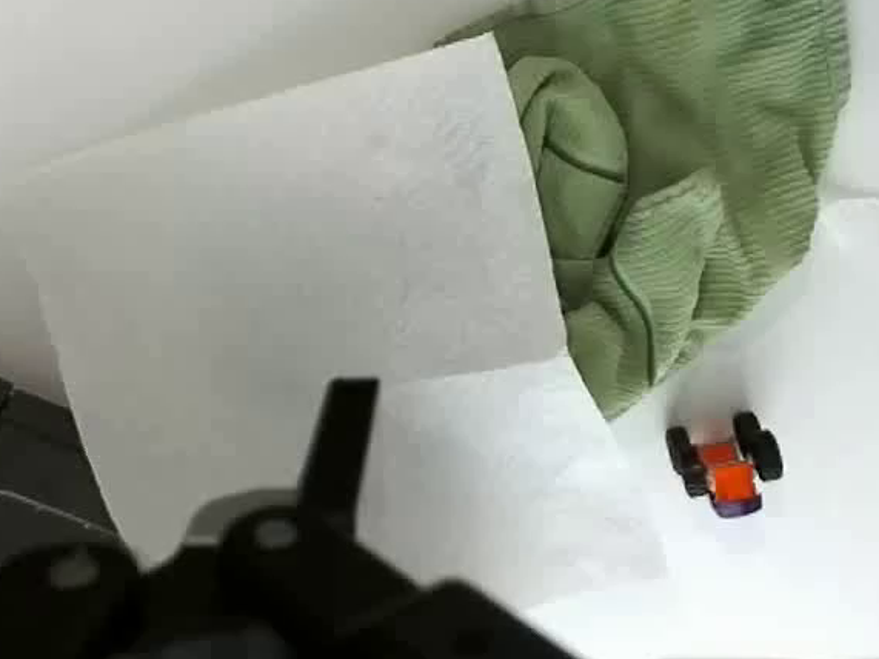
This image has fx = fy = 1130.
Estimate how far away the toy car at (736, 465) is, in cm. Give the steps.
True span ≈ 5.3 cm
Opposite edges: (680, 477), (780, 456)
Apparent span = √((780 − 680)² + (477 − 456)²) = 102 px
Depth = focal length × true span / apparent span = 1130 × 5.3 / 102 = 58.7 cm
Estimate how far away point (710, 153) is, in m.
0.570
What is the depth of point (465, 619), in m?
0.095
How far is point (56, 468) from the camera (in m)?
0.594
